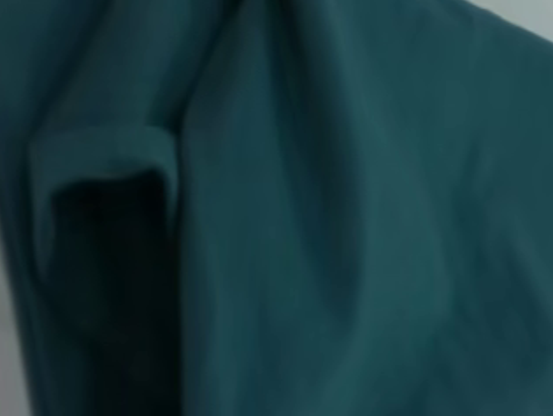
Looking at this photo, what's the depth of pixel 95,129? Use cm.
about 24.3 cm
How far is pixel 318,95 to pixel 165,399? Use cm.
about 9.3 cm
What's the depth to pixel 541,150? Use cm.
about 43.4 cm
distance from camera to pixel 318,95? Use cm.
about 28.1 cm
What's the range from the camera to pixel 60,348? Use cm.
about 22.6 cm
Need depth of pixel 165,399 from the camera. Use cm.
about 23.2 cm
